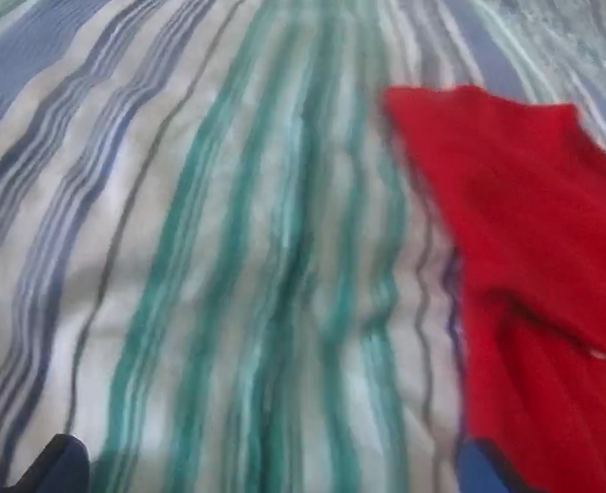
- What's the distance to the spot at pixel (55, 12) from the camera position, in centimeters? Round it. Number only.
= 22
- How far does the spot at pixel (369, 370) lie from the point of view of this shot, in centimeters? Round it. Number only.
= 14
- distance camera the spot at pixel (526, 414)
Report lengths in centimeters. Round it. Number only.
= 15
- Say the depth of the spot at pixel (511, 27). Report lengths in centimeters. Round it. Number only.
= 52
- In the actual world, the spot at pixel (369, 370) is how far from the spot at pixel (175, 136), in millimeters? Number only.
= 116
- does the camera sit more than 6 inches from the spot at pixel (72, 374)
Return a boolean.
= False
